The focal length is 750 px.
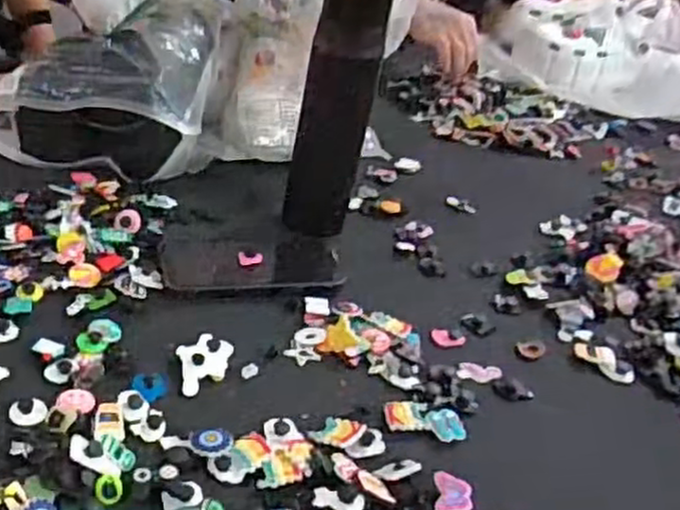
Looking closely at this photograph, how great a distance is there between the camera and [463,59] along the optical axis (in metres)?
1.08

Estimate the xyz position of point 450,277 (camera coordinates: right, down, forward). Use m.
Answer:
(0.097, 0.022, 0.728)

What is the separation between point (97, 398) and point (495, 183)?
562mm

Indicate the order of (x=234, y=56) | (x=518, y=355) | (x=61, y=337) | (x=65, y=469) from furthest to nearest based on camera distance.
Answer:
(x=234, y=56) > (x=518, y=355) > (x=61, y=337) > (x=65, y=469)

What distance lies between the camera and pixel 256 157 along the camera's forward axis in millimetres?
829

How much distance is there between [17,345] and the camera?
1.721 feet

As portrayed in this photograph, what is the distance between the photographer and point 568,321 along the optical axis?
2.286 ft

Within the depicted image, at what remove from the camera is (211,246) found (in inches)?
27.48

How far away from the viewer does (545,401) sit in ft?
1.99

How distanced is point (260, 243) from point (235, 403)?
21.2 centimetres

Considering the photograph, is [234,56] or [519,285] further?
[234,56]

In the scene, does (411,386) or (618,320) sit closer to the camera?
(411,386)

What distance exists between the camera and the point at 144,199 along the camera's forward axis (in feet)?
2.39

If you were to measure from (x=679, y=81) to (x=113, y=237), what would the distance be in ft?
2.87

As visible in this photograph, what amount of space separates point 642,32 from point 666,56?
0.178 ft

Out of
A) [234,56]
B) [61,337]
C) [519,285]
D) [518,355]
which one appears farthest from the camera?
[234,56]

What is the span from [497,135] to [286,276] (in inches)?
17.30

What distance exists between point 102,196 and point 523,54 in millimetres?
722

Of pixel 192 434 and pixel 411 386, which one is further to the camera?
pixel 411 386

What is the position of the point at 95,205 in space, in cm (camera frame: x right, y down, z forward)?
(-23.1, -4.8, 68.1)

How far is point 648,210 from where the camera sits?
0.91m

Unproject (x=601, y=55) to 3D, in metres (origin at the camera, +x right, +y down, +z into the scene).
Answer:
(0.353, -0.277, 1.174)

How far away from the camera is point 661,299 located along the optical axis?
73.4 centimetres
